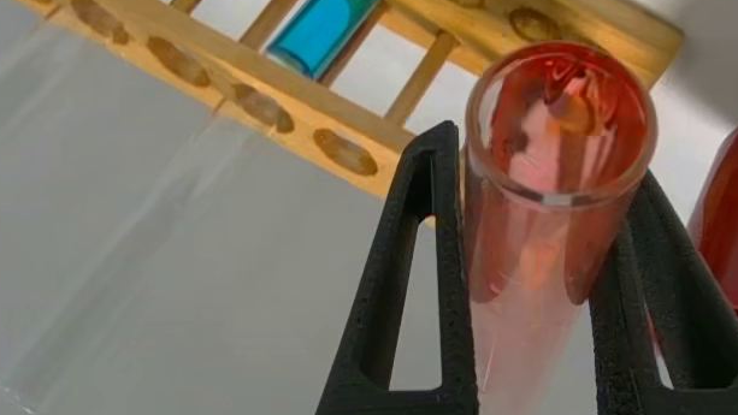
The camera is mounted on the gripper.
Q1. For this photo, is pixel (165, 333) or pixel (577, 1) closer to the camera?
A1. pixel (577, 1)

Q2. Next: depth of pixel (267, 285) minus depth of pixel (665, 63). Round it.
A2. 7 in

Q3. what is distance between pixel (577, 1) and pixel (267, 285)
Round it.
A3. 10 in

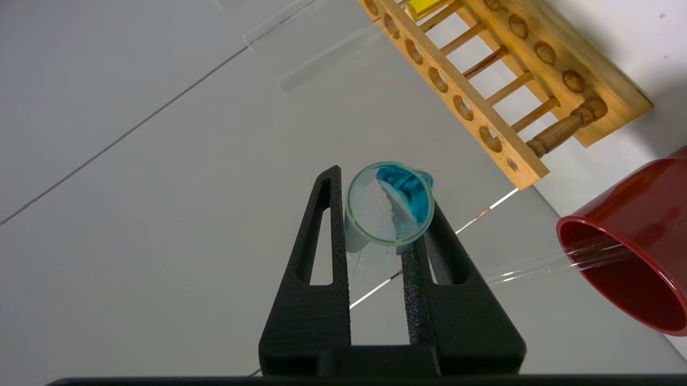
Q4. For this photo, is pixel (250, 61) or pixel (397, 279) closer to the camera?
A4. pixel (397, 279)

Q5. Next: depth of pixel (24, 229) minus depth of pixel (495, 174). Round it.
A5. 4 in

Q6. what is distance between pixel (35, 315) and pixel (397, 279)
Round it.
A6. 21 in

